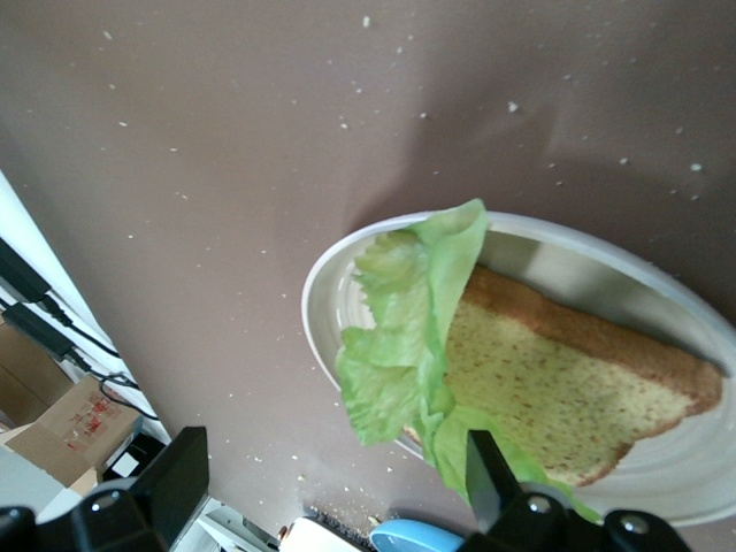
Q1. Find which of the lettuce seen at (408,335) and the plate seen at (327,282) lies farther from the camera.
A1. The plate is further.

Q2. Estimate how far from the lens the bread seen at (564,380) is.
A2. Approximately 0.172 metres.

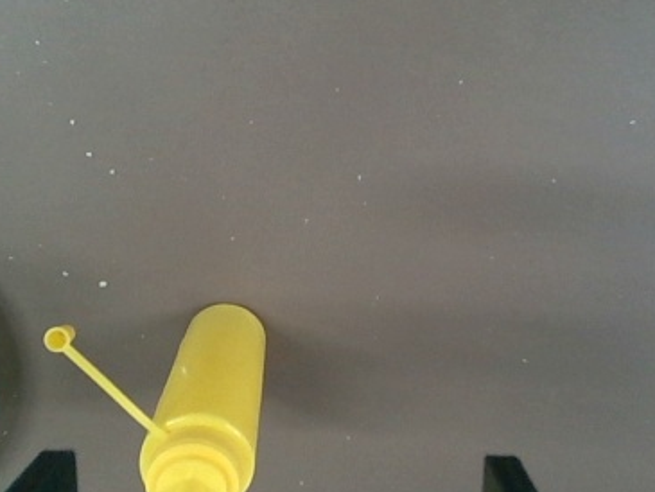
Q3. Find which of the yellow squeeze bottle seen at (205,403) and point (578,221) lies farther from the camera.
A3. Point (578,221) is further.

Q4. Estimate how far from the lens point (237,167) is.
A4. Approximately 0.398 metres.

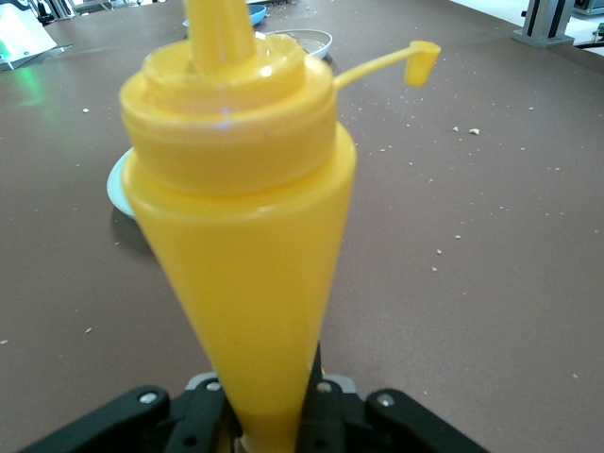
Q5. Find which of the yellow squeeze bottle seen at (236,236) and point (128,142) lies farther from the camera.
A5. Point (128,142) is further.

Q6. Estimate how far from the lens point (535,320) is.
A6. Approximately 0.189 metres.

